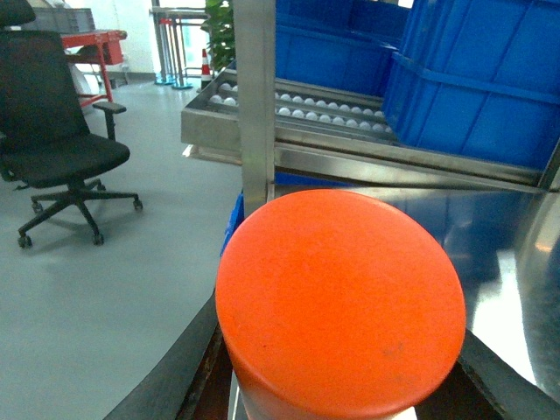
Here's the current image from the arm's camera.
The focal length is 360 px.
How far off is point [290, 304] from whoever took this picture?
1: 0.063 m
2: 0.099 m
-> 1
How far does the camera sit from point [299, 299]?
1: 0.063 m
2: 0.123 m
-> 1
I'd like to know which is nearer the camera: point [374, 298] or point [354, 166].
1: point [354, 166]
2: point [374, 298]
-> 2
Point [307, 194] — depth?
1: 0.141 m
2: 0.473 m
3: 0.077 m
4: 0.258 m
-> 3
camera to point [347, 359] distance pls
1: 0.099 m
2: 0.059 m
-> 2
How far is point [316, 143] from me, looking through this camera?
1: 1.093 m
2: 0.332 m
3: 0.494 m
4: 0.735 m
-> 4
